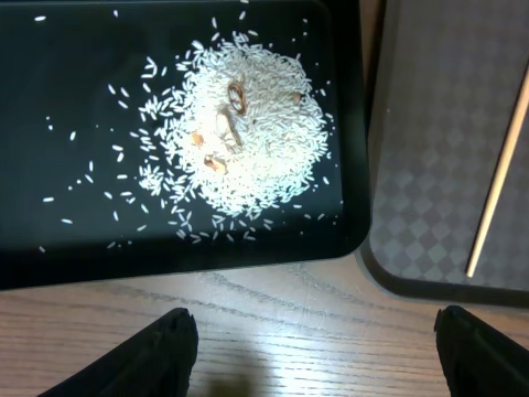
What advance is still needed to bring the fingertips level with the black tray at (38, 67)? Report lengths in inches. 7.1in
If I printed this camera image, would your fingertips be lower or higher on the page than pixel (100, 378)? higher
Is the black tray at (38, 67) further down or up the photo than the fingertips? up
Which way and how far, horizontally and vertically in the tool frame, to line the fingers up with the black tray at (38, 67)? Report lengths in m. left 0.183m and up 0.047m
